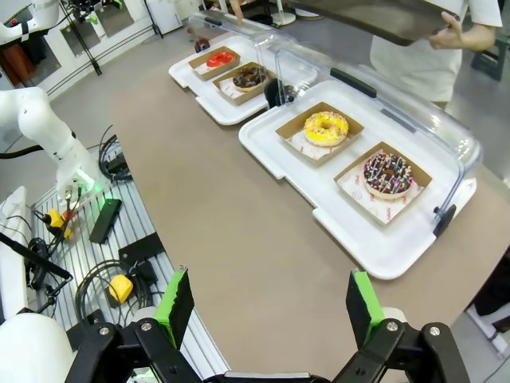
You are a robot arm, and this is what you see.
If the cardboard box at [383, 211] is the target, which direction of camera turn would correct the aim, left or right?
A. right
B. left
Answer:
A
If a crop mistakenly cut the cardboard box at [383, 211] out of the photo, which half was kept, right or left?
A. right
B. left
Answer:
B
